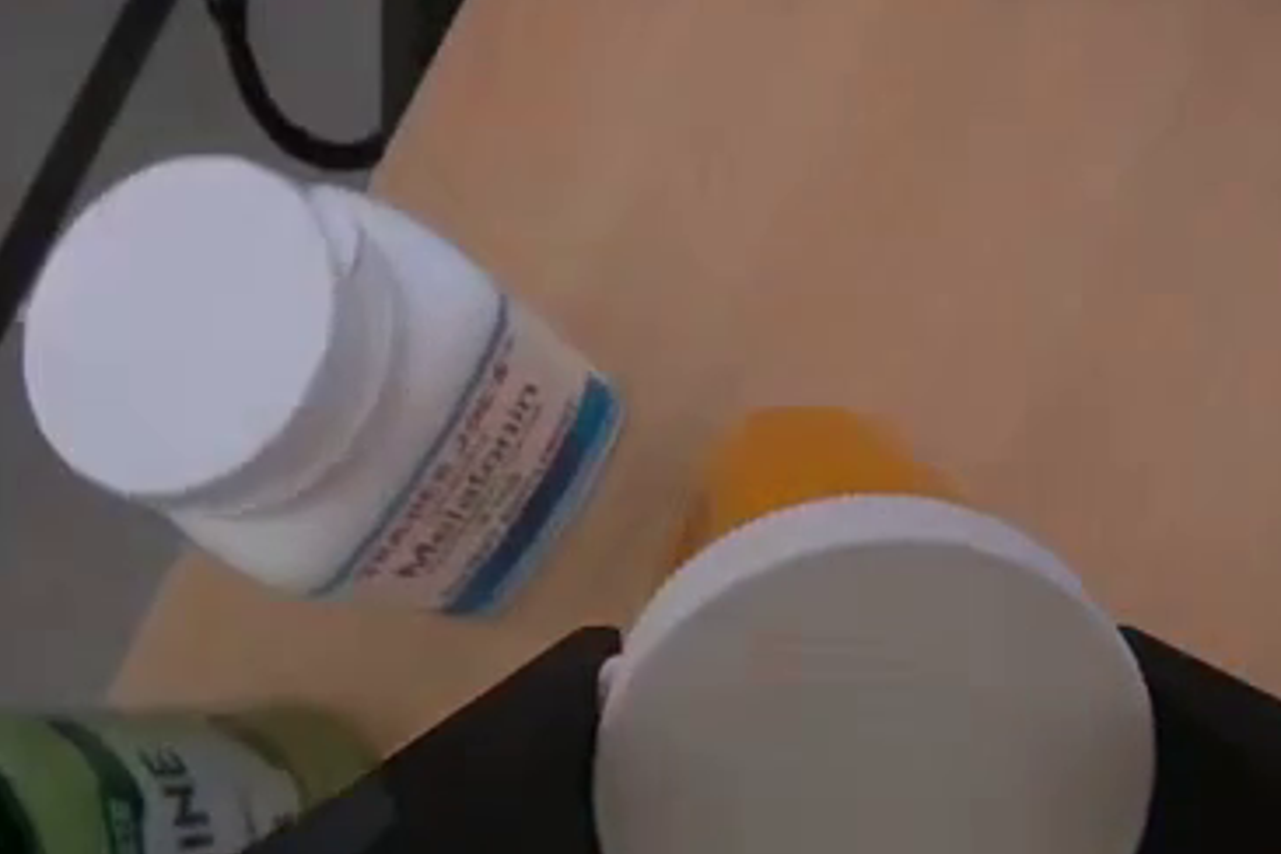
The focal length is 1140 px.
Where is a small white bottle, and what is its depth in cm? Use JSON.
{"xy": [299, 383], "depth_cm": 11.4}
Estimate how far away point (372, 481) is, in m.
0.131
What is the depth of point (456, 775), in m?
0.074
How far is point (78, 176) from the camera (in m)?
1.426
